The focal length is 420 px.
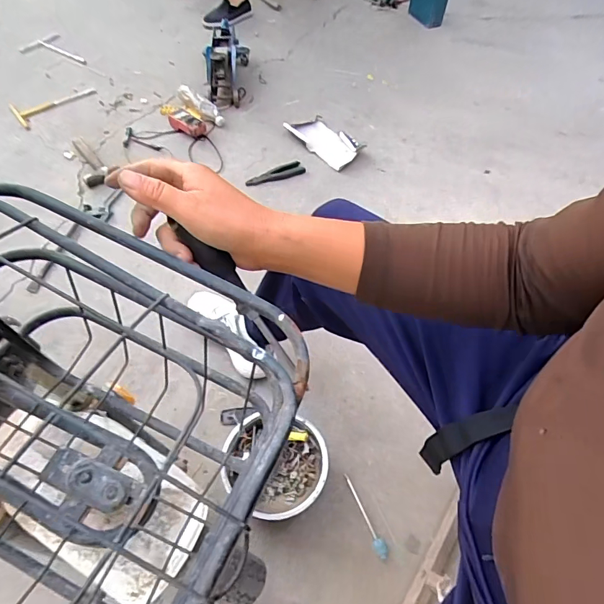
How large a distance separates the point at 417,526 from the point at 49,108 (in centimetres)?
151.2

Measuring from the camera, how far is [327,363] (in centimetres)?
91.1

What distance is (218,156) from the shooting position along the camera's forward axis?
1.236 metres

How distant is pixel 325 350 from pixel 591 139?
130.1 centimetres

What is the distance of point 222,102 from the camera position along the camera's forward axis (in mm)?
1342

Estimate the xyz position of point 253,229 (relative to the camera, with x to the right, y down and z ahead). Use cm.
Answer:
(-3.7, -5.5, 32.2)

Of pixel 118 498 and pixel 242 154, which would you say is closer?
pixel 118 498

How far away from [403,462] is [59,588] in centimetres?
63.4

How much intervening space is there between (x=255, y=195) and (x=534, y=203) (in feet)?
2.766

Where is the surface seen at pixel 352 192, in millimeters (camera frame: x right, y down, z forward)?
(149, -324, 1248)

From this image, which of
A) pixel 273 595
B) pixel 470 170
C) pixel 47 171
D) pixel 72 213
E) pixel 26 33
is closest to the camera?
pixel 72 213

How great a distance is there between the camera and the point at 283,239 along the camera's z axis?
0.325 meters

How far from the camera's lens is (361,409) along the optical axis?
87.1 centimetres

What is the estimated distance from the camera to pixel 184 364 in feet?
1.225

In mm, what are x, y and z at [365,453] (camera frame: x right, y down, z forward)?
(123, 292, 817)

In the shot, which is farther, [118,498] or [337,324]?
[337,324]

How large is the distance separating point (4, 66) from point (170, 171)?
5.082 feet

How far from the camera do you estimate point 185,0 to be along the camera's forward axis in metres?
1.540

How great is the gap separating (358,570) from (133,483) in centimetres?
53.1

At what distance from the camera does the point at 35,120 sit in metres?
1.273

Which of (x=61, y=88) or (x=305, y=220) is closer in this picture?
(x=305, y=220)

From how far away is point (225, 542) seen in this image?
0.201 m

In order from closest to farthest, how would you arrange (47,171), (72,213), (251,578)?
(72,213) → (251,578) → (47,171)
